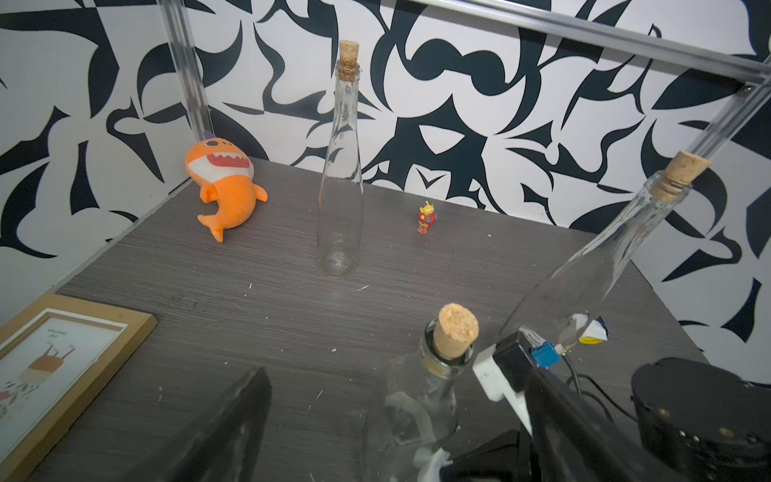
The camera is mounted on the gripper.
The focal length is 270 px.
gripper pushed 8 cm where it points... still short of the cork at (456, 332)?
No.
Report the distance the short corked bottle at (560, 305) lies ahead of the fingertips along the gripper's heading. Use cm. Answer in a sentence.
Measured along the approach axis, the fingertips are short of the short corked bottle at (560, 305) by 18.1 cm.
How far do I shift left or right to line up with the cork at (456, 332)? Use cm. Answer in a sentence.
To line the gripper up with the cork at (456, 332), it needs to move 3.3 cm to the right.
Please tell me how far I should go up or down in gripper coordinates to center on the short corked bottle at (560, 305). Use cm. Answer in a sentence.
For the arm to point straight at the short corked bottle at (560, 305), its up/down shift in the tool frame is 12.6 cm down.
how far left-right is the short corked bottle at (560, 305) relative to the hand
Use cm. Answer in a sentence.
The horizontal offset in the image from the tool tip to the short corked bottle at (560, 305) is 19.6 cm to the right.
